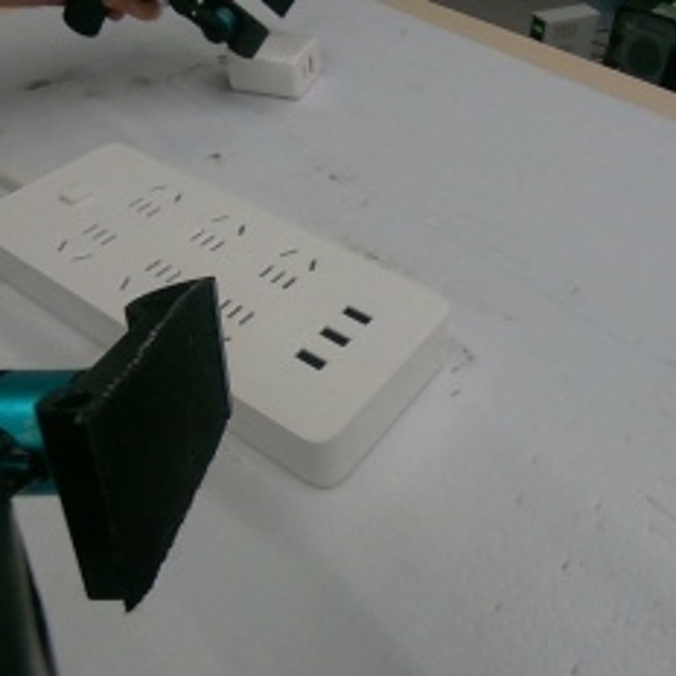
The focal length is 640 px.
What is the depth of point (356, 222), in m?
0.34
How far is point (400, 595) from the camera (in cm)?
20.5
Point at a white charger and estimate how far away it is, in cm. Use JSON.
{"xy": [281, 71], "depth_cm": 41.5}
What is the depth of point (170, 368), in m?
0.09
